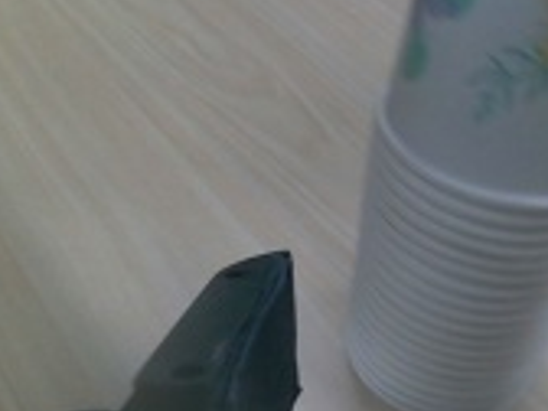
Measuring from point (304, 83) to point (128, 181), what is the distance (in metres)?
0.12

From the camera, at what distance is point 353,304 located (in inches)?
9.47

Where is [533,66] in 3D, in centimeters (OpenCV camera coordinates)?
(5.7, -3.1, 15.0)

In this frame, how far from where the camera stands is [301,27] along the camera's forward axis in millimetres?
443

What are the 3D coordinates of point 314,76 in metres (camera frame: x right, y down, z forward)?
(0.024, -0.071, 0.400)

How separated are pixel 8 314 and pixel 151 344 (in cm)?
5.2

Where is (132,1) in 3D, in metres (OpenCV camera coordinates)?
(-0.081, -0.120, 0.457)

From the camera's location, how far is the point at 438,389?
0.723 ft

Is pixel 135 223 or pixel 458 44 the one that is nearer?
pixel 458 44

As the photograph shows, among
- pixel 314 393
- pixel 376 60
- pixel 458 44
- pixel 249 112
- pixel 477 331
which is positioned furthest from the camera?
pixel 376 60

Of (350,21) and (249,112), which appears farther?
(350,21)

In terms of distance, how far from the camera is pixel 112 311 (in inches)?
10.70

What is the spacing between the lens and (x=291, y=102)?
38.1 centimetres

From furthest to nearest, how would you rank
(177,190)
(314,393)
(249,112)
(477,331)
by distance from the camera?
(249,112) > (177,190) > (314,393) > (477,331)

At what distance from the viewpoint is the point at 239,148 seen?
13.70 inches

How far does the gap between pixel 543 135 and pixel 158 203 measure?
0.19 m

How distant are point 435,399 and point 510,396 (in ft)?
0.09

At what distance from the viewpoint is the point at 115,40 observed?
0.42 m

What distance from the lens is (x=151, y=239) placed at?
0.30m

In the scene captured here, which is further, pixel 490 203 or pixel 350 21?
pixel 350 21

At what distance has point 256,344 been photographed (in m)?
0.08

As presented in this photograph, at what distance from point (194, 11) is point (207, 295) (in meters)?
0.39

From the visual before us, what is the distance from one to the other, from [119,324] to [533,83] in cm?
17.4
